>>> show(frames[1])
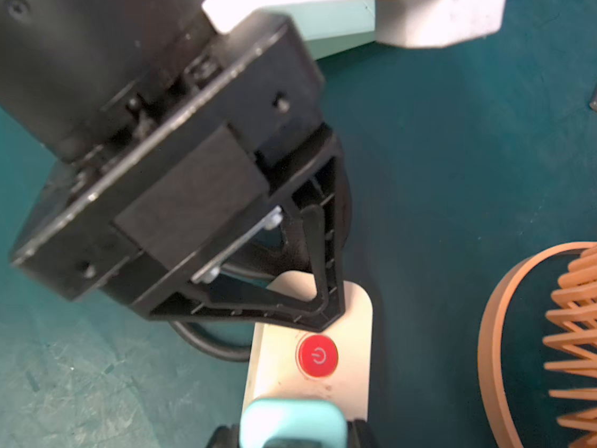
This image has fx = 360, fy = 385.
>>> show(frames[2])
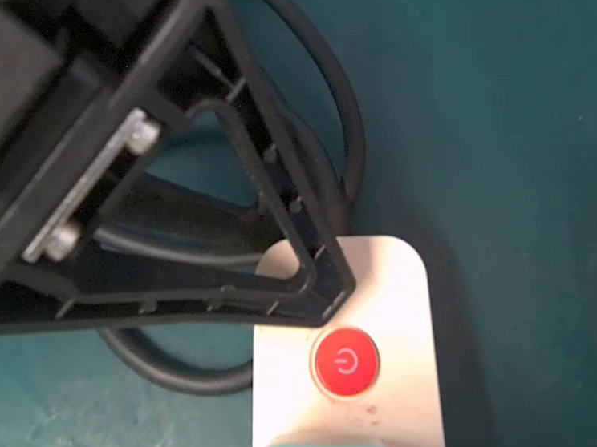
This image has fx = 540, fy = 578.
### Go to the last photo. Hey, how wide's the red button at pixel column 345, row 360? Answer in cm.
Around 1.7 cm.

